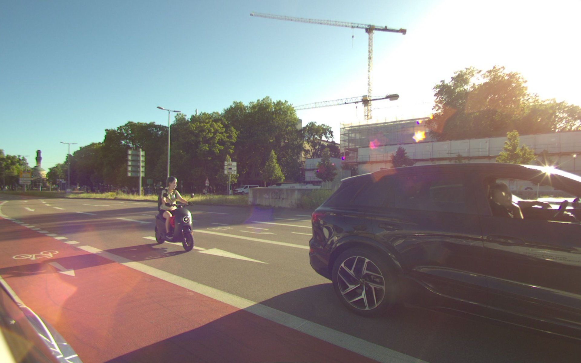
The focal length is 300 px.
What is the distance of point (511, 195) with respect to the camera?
3.29 metres

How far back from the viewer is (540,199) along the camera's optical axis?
376 cm

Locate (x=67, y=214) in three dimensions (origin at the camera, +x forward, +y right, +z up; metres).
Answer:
(16.67, -12.05, -1.83)

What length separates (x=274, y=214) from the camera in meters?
14.6

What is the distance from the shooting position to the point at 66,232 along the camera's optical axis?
993cm

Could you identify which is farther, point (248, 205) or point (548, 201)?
point (248, 205)

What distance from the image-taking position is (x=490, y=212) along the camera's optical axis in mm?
2674

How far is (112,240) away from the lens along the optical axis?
27.3 feet

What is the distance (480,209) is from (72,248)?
8.47 metres

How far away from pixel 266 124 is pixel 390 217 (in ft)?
255

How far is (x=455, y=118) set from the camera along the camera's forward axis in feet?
174

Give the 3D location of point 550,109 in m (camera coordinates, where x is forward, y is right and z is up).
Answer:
(54.50, 47.83, 12.48)

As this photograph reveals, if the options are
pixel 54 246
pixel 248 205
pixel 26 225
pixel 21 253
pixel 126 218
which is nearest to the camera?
pixel 21 253

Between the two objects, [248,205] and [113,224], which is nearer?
[113,224]

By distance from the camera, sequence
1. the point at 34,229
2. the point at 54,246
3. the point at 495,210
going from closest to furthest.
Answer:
the point at 495,210 → the point at 54,246 → the point at 34,229

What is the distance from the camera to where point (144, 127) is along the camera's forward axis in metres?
75.4

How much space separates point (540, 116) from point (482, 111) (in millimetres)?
8029

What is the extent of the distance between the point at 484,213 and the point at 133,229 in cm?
1050

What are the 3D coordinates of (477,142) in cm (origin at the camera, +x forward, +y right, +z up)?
(4290, 2714, 524)

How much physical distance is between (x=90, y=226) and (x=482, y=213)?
498 inches

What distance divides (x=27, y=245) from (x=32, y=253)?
146cm

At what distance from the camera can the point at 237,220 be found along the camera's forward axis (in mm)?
12558

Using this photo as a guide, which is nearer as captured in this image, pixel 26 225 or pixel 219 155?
pixel 26 225
